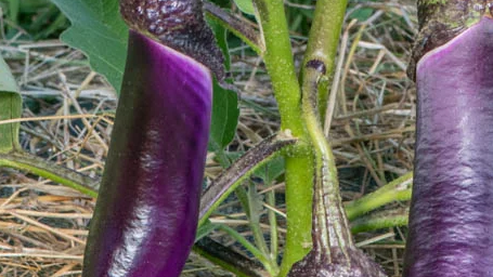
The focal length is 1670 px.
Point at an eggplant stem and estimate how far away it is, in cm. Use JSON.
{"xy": [324, 173], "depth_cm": 66.0}
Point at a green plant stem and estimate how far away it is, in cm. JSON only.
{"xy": [289, 129], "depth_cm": 70.8}
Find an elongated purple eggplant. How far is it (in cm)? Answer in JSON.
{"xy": [457, 225], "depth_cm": 65.4}
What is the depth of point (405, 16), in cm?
101.7
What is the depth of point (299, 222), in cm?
72.3
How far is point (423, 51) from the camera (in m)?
0.68
